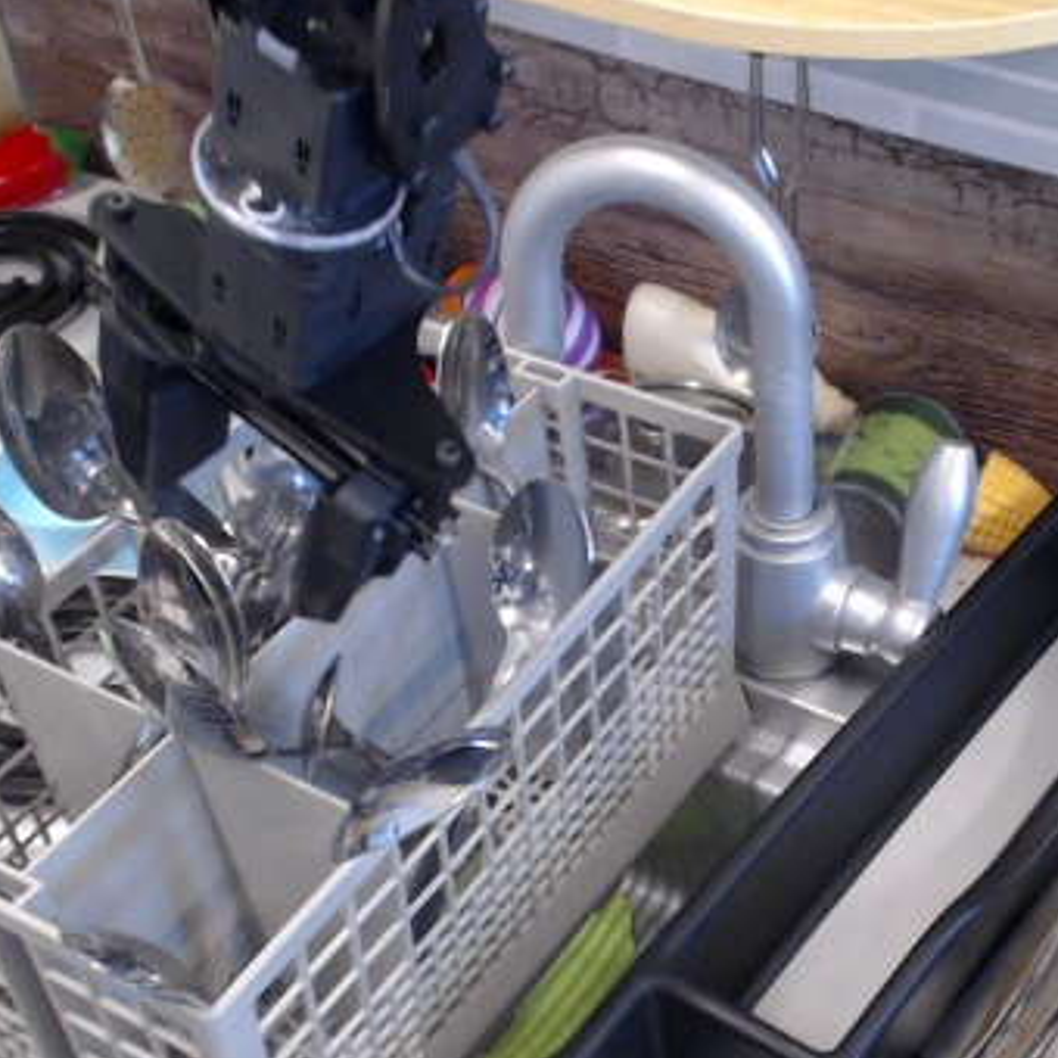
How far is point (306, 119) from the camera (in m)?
0.343
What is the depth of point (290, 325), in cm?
38.1
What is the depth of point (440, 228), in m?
0.402
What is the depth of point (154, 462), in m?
0.444
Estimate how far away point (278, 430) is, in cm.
41.6
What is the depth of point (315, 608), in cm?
43.4
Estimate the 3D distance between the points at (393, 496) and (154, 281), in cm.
6.8
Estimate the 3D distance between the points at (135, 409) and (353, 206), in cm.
9.2
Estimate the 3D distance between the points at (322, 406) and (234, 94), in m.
0.067
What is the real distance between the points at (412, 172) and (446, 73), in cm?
2.1
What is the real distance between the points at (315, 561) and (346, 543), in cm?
1.6
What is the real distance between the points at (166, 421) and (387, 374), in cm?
6.7
